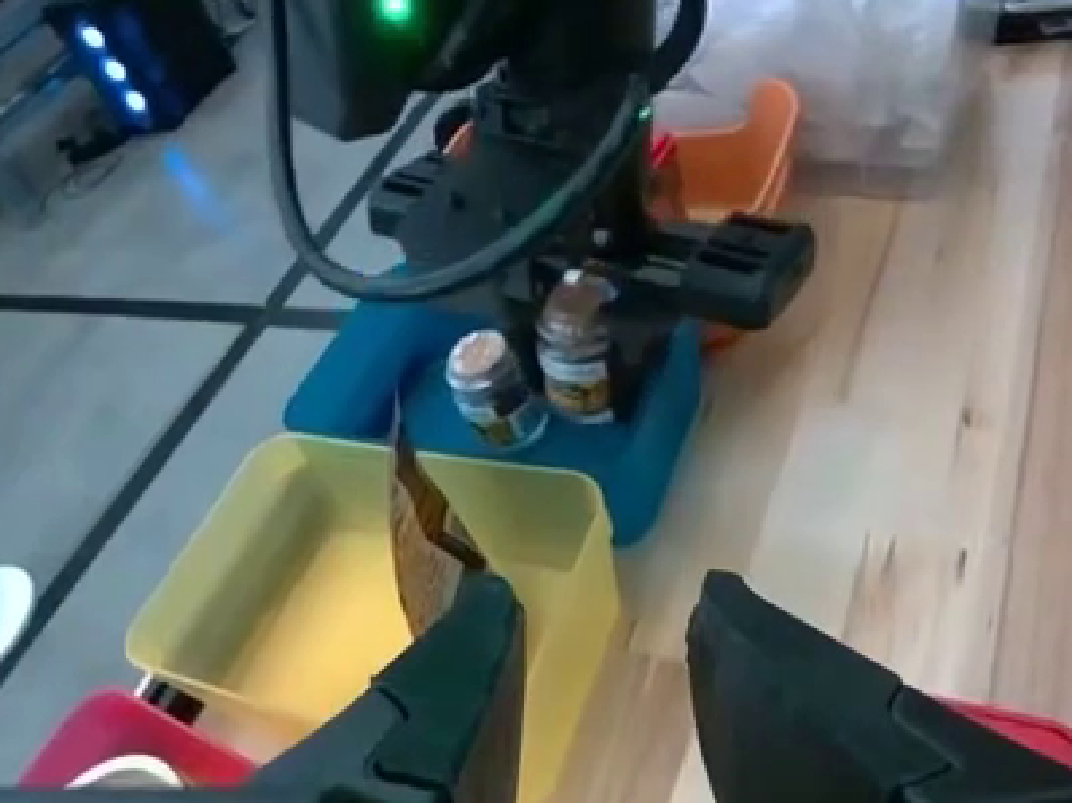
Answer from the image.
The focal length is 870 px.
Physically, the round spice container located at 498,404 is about 66 mm in length.
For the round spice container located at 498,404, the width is 37 mm.
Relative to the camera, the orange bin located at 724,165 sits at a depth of 525 mm.
